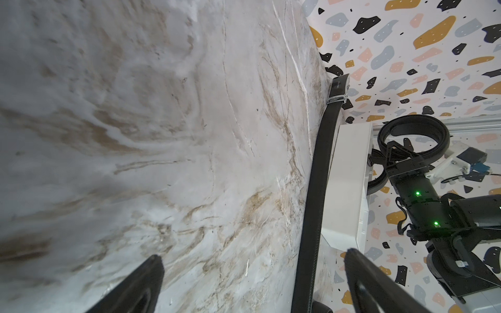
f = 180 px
With respect to the gripper, is the white box at pixel (347, 184) located on the left or on the right?
right

What's the forward offset of the white box at pixel (347, 184) from the fingertips along the tool axis?
roughly 28.6 centimetres

